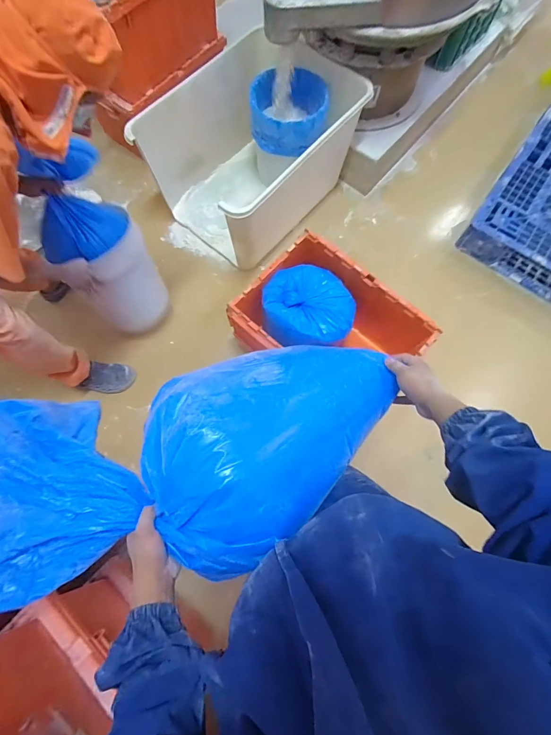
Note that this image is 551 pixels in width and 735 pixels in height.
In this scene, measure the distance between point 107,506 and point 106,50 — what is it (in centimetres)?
77.6

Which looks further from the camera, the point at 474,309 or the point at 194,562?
the point at 474,309

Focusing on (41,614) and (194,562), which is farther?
(41,614)

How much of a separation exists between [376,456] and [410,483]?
0.397 ft

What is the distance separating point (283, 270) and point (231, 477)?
0.965 meters

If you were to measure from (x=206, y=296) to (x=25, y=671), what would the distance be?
1.323 meters

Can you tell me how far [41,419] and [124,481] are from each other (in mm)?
154

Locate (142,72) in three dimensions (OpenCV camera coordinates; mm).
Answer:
(-546, -1217, 1468)

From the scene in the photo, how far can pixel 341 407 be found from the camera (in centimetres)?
54.0

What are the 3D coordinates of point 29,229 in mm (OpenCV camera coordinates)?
(-1093, -614, 1582)

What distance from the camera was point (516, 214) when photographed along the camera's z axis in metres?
1.594

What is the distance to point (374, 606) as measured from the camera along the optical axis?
0.231 meters

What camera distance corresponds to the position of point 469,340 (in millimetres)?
1941

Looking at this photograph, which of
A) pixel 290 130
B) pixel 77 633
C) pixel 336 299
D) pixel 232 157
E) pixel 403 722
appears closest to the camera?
pixel 403 722

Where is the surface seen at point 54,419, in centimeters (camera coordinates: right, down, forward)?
(-33.9, 7.9, 54.7)

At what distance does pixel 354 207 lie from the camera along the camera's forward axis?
5.759ft

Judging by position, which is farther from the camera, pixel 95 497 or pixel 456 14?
pixel 456 14

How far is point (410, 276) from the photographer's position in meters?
1.621

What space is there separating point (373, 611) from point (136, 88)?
1.939 metres

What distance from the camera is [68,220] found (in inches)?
42.17

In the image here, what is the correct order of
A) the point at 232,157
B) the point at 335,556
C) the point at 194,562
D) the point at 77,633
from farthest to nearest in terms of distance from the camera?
1. the point at 232,157
2. the point at 77,633
3. the point at 194,562
4. the point at 335,556

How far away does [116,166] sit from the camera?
202.9 centimetres

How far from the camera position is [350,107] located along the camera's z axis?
1.481 metres
